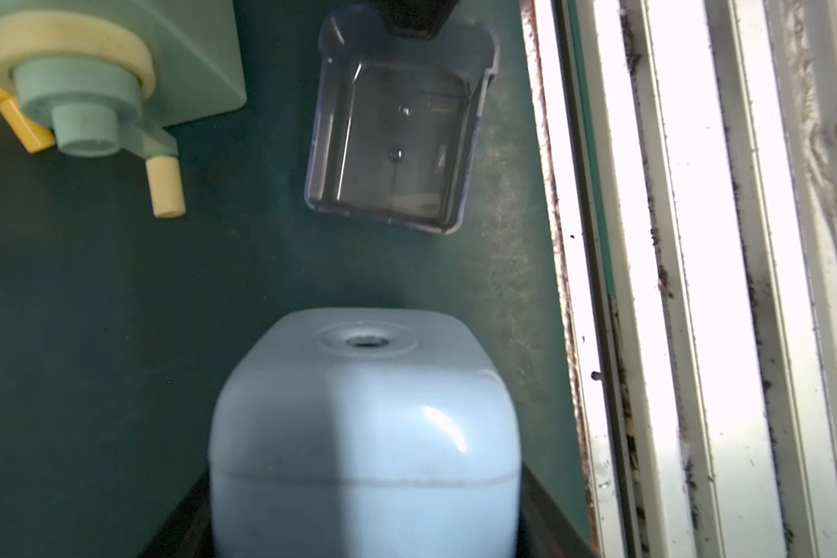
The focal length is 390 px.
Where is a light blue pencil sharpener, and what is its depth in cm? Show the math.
Location: (363, 438)
Edges: (209, 455), (520, 455)
Apparent span = 520 - 209 = 311 px
Real span ≈ 5.5 cm
Distance = focal length · real span / apparent span = 390 · 5.5 / 311 = 6.9 cm
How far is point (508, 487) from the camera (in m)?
0.07
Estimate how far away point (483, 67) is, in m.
0.15
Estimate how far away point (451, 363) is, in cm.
7.5
